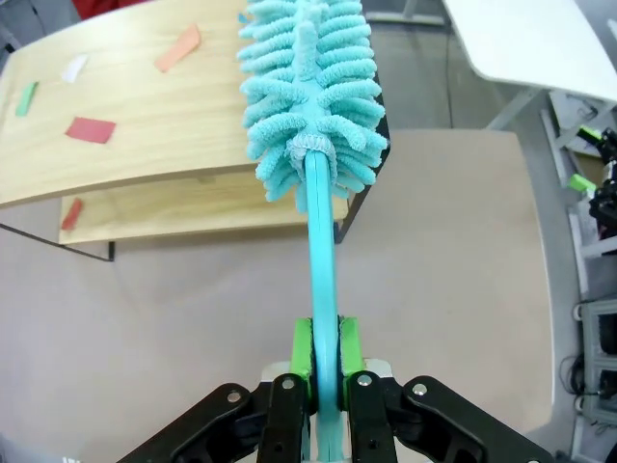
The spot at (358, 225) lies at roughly 57.8 centimetres from the camera.
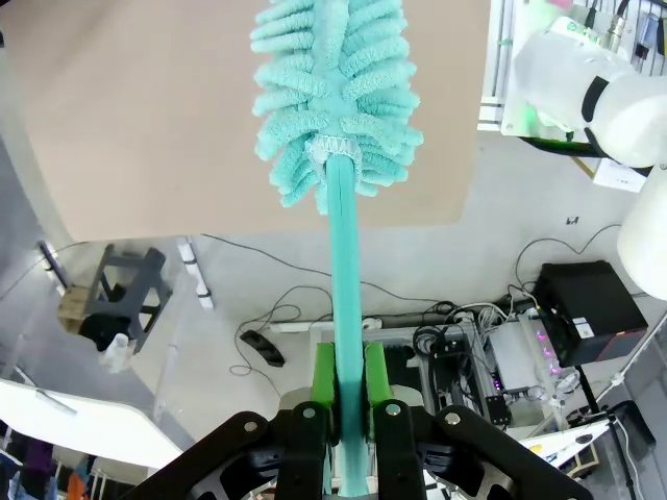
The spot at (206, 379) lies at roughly 243.5 centimetres from the camera.
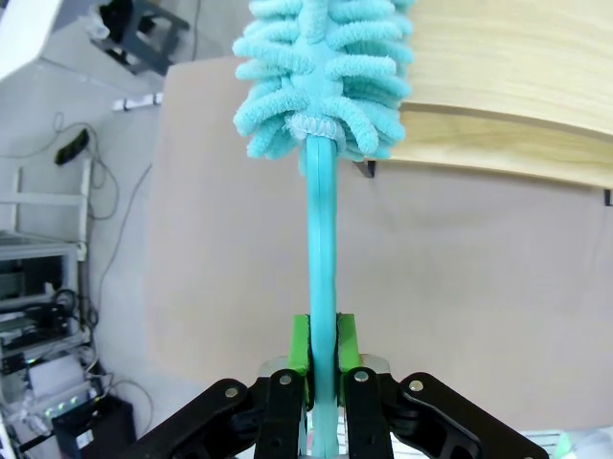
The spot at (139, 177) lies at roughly 165.9 centimetres from the camera.
